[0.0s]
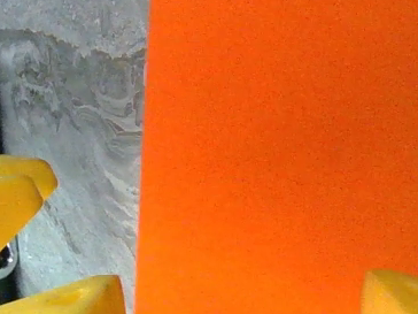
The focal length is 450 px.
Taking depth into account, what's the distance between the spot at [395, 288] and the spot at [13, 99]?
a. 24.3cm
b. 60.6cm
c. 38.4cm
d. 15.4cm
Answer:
c.
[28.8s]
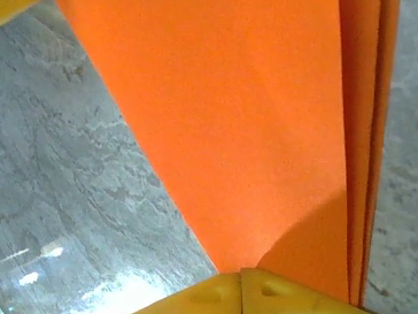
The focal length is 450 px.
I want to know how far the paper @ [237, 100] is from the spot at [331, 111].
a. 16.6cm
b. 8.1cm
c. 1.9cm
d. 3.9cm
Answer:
c.
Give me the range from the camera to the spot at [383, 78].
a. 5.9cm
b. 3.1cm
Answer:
a.
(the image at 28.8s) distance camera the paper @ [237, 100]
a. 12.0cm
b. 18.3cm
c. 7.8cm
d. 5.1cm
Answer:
c.
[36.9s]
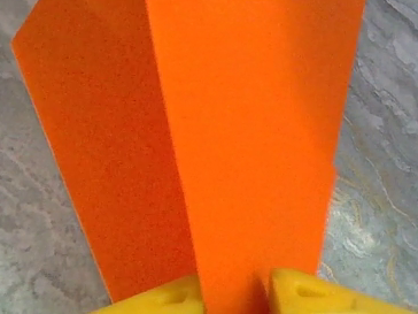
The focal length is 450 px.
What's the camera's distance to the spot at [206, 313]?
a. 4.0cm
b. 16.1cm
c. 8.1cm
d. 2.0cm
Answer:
c.
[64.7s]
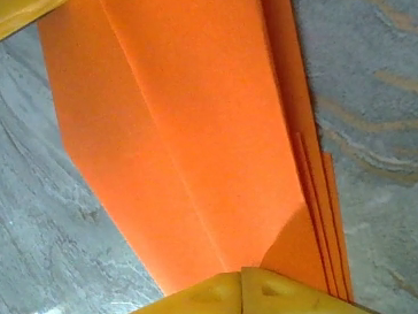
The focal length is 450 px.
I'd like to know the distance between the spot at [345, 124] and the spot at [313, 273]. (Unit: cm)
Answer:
2.9cm
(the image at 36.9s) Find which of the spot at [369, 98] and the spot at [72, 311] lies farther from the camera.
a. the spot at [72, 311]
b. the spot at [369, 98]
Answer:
b.
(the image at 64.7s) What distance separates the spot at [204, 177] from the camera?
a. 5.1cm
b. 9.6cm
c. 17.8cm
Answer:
b.
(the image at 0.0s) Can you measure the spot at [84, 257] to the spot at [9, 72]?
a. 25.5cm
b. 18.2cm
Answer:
b.
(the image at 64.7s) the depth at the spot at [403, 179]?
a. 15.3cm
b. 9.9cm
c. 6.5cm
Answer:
c.
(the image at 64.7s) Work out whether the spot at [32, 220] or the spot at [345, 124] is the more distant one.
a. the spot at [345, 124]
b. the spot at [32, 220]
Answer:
b.
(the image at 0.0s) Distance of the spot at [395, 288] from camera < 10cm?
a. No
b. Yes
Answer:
b.
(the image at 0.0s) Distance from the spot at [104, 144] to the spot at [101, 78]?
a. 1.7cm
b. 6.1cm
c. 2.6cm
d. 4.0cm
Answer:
d.
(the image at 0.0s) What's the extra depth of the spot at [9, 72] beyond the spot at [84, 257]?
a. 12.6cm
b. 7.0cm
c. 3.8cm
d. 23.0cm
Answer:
b.
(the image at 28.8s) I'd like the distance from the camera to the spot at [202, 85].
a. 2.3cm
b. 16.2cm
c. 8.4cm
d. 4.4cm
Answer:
c.
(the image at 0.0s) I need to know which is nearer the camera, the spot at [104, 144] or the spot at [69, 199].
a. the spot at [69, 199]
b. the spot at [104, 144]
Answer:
b.
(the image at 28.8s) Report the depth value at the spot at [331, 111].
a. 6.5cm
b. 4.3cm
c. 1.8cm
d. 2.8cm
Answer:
a.
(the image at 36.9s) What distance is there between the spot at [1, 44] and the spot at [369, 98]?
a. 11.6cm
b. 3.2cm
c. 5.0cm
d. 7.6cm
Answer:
a.
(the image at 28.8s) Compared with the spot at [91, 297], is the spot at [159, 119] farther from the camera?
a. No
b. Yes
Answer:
a.
